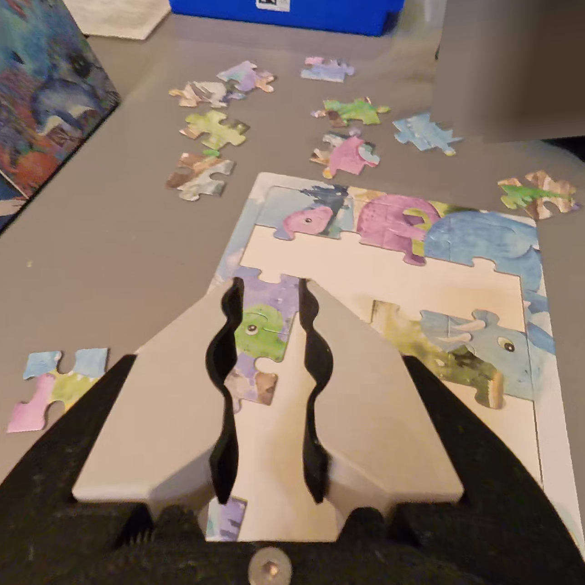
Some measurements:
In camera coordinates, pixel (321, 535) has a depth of 16.1 cm.
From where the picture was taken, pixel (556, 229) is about 28.8 cm away.
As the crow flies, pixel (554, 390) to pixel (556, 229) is 13.6 cm.
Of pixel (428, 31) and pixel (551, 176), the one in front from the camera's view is pixel (551, 176).
